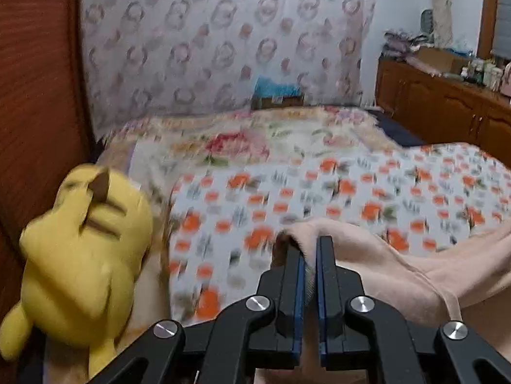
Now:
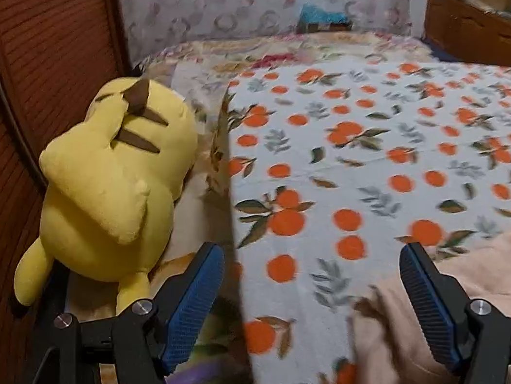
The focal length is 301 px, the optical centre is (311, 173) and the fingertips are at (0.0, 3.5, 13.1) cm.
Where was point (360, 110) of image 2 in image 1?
[276, 214]
